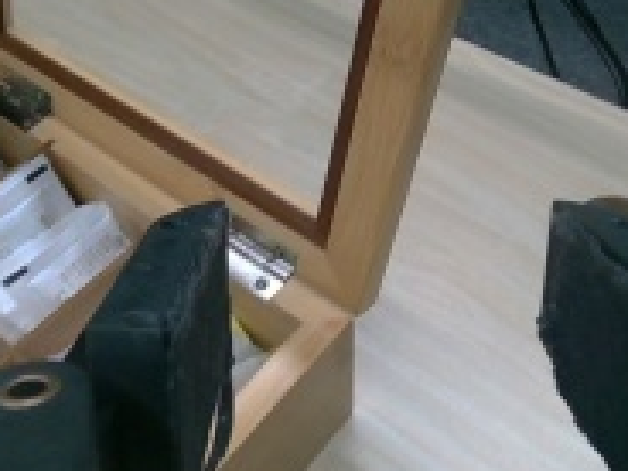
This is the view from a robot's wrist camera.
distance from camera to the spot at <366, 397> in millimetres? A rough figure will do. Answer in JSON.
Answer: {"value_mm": 313}
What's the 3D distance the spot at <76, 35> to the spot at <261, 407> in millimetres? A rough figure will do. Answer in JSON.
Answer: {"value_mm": 171}
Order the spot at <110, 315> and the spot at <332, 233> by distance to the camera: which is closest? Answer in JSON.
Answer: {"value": "spot at <110, 315>"}
